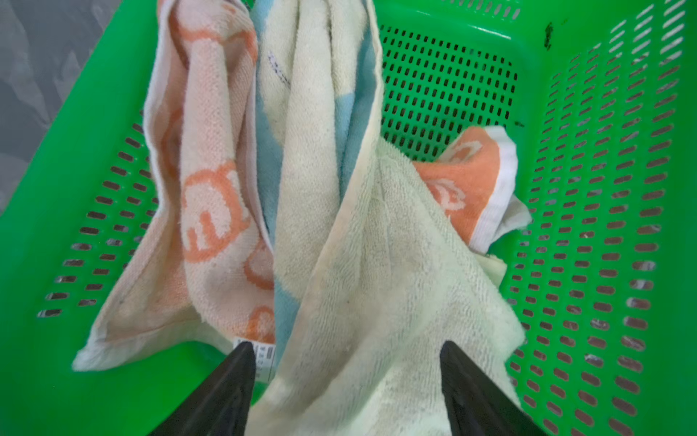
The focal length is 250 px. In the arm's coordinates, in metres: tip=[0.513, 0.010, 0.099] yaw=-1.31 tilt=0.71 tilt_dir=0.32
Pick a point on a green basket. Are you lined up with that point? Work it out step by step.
Green basket: pixel (603, 113)
Going straight down, the gripper lands at: (346, 349)
Gap right in the image ≈ 0.143 m
Gap up in the image ≈ 0.111 m
Image right, in the arm's axes = (cos(yaw), sin(yaw)) = (cos(-1.31), sin(-1.31)) = (0.258, -0.966)
Image up, in the arm's axes = (-sin(yaw), cos(yaw)) = (0.966, 0.258)
Move = gap right * image right + gap up * image up = 0.143 * (0.258, -0.966) + 0.111 * (0.966, 0.258) = (0.144, -0.109) m
New position = tip + move = (0.513, 0.010) + (0.144, -0.109) = (0.657, -0.099) m
Distance to move = sqrt(0.144^2 + (-0.109)^2) = 0.181 m
Lined up (within 0.02 m)? 0.181 >= 0.02, so no
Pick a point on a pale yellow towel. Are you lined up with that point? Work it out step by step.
Pale yellow towel: pixel (396, 264)
Going straight down, the gripper lands at: (346, 349)
Gap right in the image ≈ 0.024 m
Gap up in the image ≈ 0.034 m
Image right, in the arm's axes = (cos(yaw), sin(yaw)) = (cos(-1.31), sin(-1.31)) = (0.258, -0.966)
Image up, in the arm's axes = (-sin(yaw), cos(yaw)) = (0.966, 0.258)
Move = gap right * image right + gap up * image up = 0.024 * (0.258, -0.966) + 0.034 * (0.966, 0.258) = (0.039, -0.014) m
New position = tip + move = (0.513, 0.010) + (0.039, -0.014) = (0.552, -0.004) m
Distance to move = sqrt(0.039^2 + (-0.014)^2) = 0.041 m
Lined up (within 0.02 m)? 0.041 >= 0.02, so no
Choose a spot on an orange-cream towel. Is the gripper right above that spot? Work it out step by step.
Orange-cream towel: pixel (211, 189)
Going straight down, the gripper lands at: (346, 349)
Gap right in the image ≈ -0.059 m
Gap up in the image ≈ 0.063 m
Image right, in the arm's axes = (cos(yaw), sin(yaw)) = (cos(-1.31), sin(-1.31)) = (0.258, -0.966)
Image up, in the arm's axes = (-sin(yaw), cos(yaw)) = (0.966, 0.258)
Move = gap right * image right + gap up * image up = -0.059 * (0.258, -0.966) + 0.063 * (0.966, 0.258) = (0.046, 0.073) m
New position = tip + move = (0.513, 0.010) + (0.046, 0.073) = (0.559, 0.083) m
Distance to move = sqrt(0.046^2 + 0.073^2) = 0.086 m
Lined up (within 0.02 m)? 0.086 >= 0.02, so no
